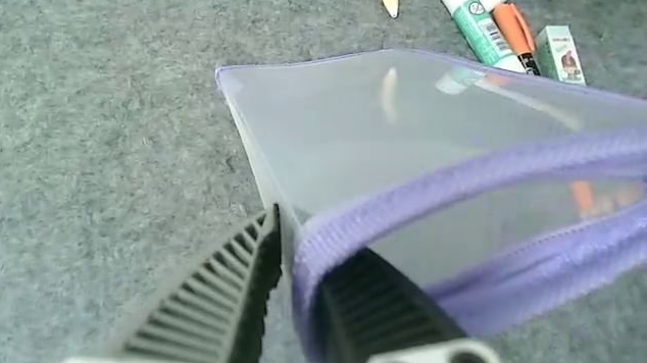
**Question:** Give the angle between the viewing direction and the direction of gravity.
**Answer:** 17 degrees.

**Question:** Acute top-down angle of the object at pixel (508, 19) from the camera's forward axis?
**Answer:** 19 degrees.

